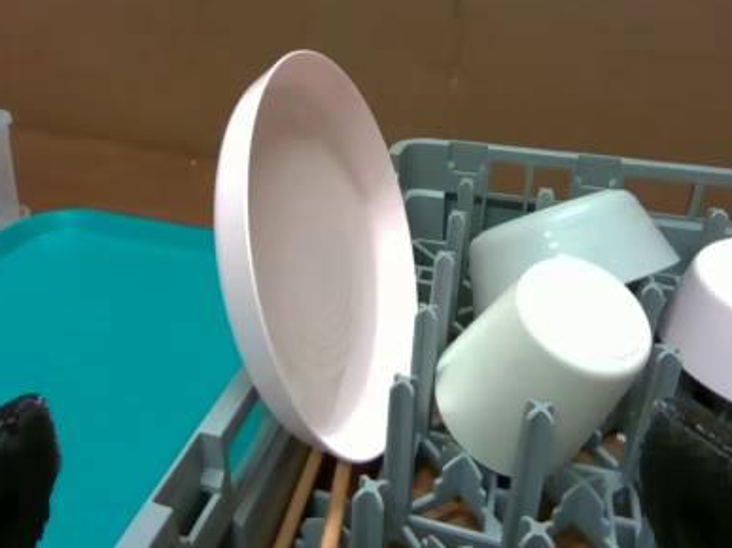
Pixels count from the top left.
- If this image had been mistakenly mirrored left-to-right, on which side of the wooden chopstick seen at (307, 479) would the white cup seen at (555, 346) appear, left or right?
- Left
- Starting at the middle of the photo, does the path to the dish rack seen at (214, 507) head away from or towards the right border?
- Away from
